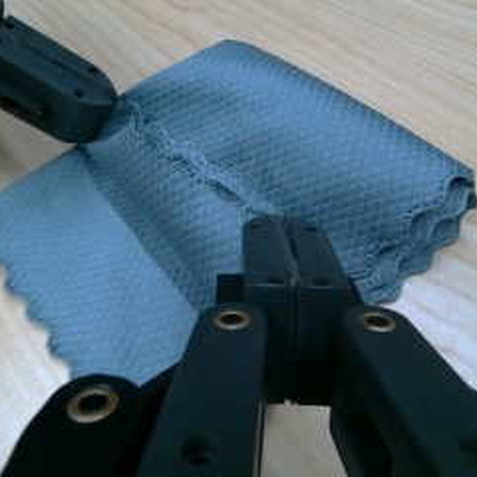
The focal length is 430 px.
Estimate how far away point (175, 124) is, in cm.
13.9
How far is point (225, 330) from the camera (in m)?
0.07
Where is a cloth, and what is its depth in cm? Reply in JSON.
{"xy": [237, 142], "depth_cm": 12.9}
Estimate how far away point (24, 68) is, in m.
0.13
